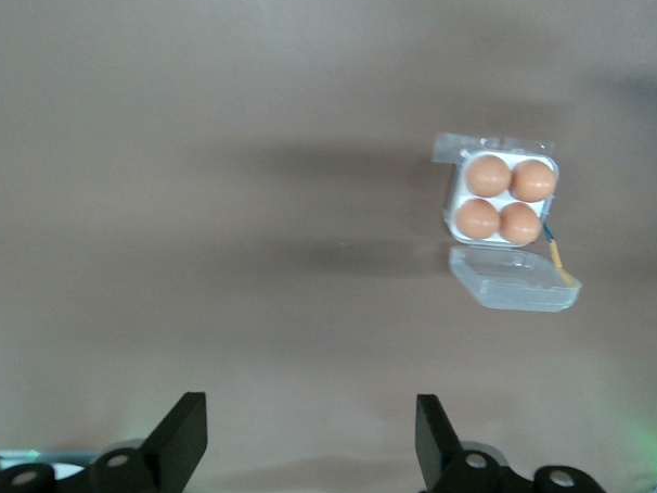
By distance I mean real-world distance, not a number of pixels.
range the point at column 126, row 207 to the point at column 196, row 0:
22 cm
the point at column 417, row 470 range from camera:
65 cm
depth of the point at column 353, row 137:
43 cm
the point at column 588, row 229 range from camera:
48 cm
lens-to-point at column 196, row 0 distance:
37 cm
